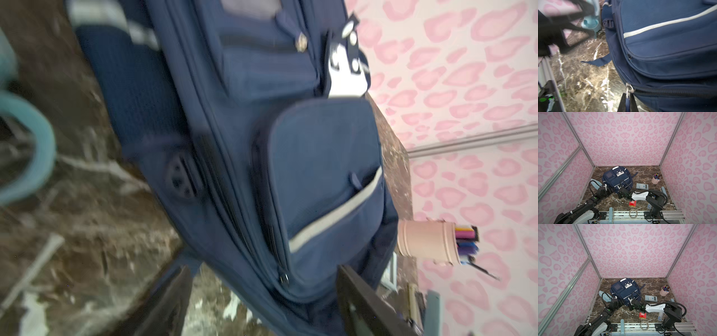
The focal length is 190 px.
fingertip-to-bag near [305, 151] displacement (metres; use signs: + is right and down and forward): (+0.044, -0.020, +0.104)
